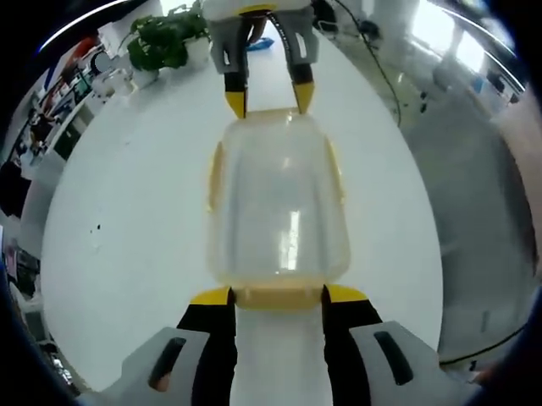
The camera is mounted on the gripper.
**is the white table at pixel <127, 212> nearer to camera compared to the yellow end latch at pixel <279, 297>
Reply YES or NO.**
NO.

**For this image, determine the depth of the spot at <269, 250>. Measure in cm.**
18.8 centimetres.

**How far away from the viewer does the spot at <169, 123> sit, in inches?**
12.2 inches.

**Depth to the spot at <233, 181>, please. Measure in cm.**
22.2 centimetres.

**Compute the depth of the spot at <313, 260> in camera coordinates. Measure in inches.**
7.2 inches.

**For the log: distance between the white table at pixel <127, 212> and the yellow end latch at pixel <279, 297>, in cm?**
28.1 centimetres.

